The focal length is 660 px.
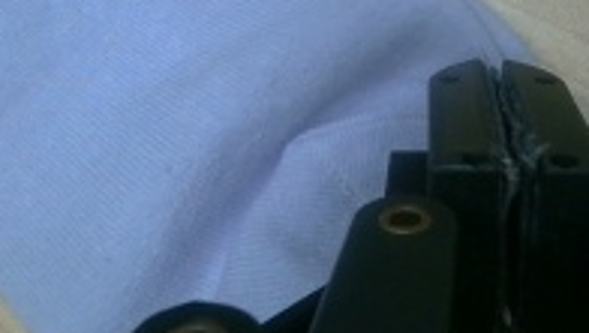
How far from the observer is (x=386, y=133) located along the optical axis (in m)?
0.096

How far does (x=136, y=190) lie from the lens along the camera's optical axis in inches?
4.11

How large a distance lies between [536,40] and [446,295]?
7.1cm

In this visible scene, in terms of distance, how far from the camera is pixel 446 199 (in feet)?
0.241

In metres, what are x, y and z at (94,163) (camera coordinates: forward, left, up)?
(0.108, 0.030, 0.001)

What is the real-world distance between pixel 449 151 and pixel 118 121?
0.056 metres

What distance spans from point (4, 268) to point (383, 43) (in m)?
0.074

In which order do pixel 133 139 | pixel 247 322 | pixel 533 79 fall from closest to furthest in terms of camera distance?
pixel 247 322 → pixel 533 79 → pixel 133 139

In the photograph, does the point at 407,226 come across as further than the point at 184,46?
No

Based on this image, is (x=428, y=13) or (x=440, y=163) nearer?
(x=440, y=163)

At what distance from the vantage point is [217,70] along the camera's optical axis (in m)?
0.105

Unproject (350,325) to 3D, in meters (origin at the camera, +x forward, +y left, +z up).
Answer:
(0.059, -0.005, -0.014)

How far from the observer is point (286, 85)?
100 mm

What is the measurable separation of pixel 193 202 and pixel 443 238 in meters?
0.045

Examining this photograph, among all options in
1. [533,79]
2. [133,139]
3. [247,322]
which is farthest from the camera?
[133,139]

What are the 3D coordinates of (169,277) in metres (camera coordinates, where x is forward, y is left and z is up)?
(0.101, 0.017, -0.016)

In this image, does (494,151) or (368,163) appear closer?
(494,151)

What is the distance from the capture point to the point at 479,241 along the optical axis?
0.243 feet

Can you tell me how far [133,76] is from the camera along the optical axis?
11.1 cm

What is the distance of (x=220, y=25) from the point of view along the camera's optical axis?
10.9 cm

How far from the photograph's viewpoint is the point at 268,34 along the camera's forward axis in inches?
4.11

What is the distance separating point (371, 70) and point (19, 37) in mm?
62
